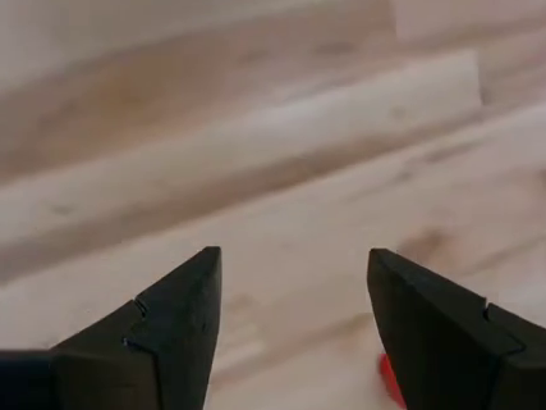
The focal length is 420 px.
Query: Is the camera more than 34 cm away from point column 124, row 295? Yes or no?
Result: No.
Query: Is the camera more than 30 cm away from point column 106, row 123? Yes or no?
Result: No.
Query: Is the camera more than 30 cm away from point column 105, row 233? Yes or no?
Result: No.
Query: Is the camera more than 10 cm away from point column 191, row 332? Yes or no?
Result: No.
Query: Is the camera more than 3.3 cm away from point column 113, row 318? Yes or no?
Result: Yes.
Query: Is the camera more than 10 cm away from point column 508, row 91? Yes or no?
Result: Yes.
